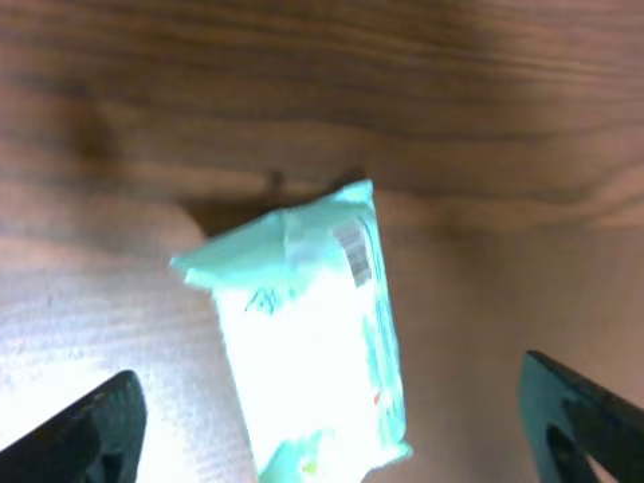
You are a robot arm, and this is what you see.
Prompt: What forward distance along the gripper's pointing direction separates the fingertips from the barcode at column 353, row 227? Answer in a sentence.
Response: Moving straight along its axis, the tool tip reaches the level of the barcode at column 353, row 227 after 0.07 m.

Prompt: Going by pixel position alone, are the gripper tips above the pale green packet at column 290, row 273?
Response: No.

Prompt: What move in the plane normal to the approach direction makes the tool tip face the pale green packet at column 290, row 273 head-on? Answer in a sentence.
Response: To aim the arm at the pale green packet at column 290, row 273, jog it 0.01 m to the left and 0.00 m up.

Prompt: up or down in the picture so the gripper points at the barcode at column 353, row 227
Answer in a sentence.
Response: To be aimed dead at the barcode at column 353, row 227, I should move in my camera view up.

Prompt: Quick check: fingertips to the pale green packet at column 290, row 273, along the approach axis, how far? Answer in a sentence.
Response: To be level with the pale green packet at column 290, row 273, the gripper must still advance 0.05 m.

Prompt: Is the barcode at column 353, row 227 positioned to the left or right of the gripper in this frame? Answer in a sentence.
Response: To grasp the barcode at column 353, row 227, the jaws have to slide right.

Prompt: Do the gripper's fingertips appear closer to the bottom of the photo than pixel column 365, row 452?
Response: No.

